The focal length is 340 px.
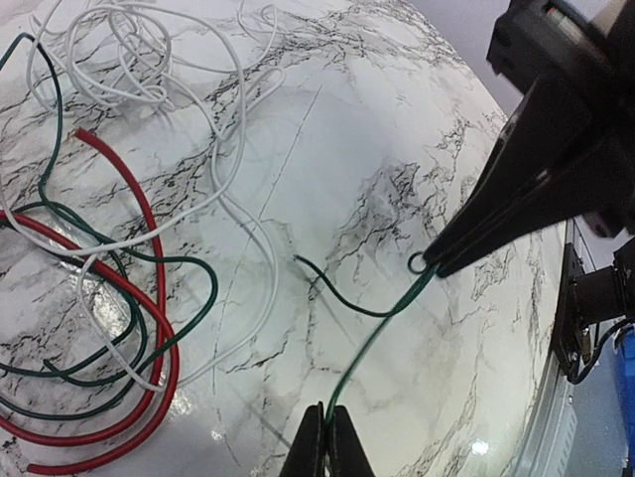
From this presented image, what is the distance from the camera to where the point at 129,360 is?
9.8 cm

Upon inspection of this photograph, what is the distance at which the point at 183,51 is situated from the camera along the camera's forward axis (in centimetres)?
15.3

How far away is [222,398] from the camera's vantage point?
11.1 cm

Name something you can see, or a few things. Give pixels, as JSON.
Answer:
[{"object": "green wire", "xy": [373, 339]}]

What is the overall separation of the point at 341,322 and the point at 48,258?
125mm

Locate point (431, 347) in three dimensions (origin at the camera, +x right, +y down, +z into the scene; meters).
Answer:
(0.060, 0.056, 0.174)

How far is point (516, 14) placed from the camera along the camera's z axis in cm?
7.8

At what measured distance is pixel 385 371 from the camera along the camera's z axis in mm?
153

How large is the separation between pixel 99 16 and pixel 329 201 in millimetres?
174

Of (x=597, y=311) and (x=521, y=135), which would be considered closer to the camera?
(x=521, y=135)

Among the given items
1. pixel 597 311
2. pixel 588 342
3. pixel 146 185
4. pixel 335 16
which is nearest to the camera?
pixel 146 185

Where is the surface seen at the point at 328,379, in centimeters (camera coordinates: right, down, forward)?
(0.2, 5.7, 13.6)

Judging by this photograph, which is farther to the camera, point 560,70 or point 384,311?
point 384,311

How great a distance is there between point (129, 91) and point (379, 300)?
0.161 m

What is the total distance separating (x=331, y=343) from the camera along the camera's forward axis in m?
0.143

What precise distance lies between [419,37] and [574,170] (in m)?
0.351

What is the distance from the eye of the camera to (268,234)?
14.5 cm

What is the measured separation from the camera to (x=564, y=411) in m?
0.248
